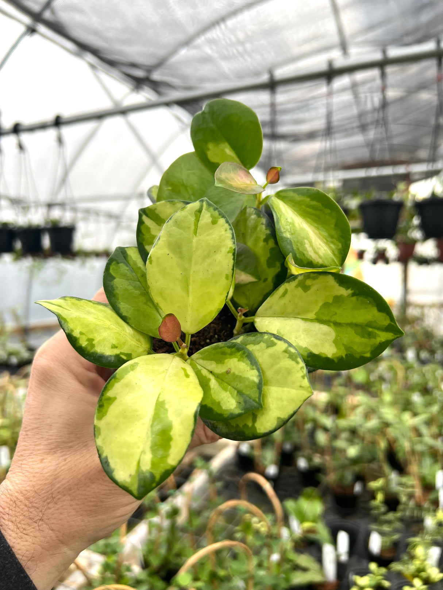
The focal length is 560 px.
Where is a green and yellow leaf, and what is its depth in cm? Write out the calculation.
Location: (330, 319)
Edge pixels: (263, 304), (400, 336)
Size in pixels = sqrt((400 - 263)^2 + (336 - 304)^2) = 141 px
True size: about 7.4 cm
Distance = focal length * true size / size in pixels = 560 * 7.4 / 141 = 29.4 cm
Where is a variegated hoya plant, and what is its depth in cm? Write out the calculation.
Location: (195, 287)
Edge pixels: (122, 485), (278, 169)
Size in pixels = sqrt((278 - 122)^2 + (485 - 169)^2) = 352 px
True size: about 18.5 cm
Distance = focal length * true size / size in pixels = 560 * 18.5 / 352 = 29.4 cm
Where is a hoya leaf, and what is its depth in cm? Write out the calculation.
Location: (146, 421)
Edge pixels: (124, 488), (167, 355)
Size in pixels = sqrt((167 - 124)^2 + (488 - 355)^2) = 140 px
True size: about 6.6 cm
Distance = focal length * true size / size in pixels = 560 * 6.6 / 140 = 26.4 cm
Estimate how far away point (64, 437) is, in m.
0.38
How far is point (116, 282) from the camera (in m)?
0.31
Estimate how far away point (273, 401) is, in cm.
28.2
